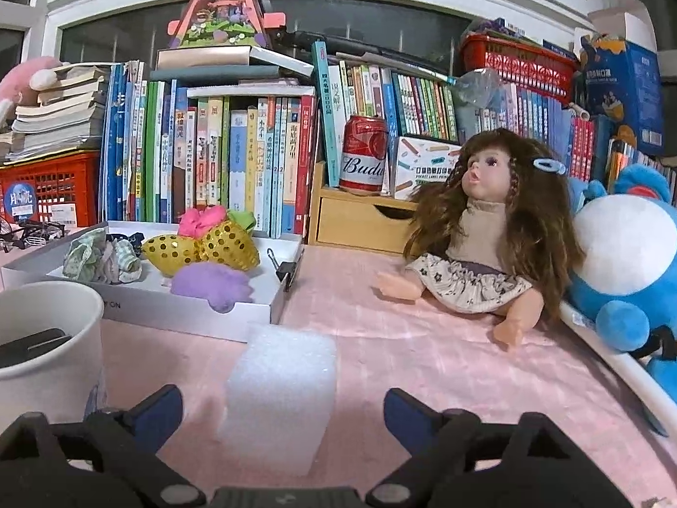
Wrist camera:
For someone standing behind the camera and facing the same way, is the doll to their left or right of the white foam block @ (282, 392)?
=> right
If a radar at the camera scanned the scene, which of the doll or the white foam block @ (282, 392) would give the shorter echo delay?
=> the white foam block
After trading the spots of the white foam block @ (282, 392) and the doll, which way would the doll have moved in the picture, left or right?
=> left
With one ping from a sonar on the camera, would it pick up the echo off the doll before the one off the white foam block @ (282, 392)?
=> no
